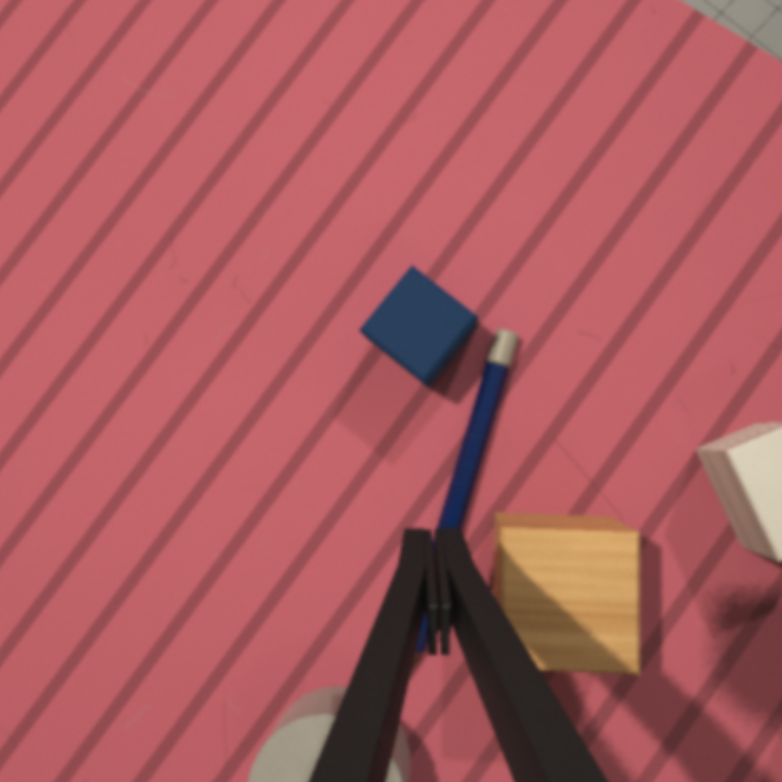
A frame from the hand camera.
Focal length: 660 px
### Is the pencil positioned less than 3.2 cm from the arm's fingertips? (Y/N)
N

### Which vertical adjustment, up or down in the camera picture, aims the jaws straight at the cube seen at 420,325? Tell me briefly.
Looks like up.

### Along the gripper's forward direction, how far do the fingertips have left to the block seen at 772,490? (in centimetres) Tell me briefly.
Still 3.0 cm.

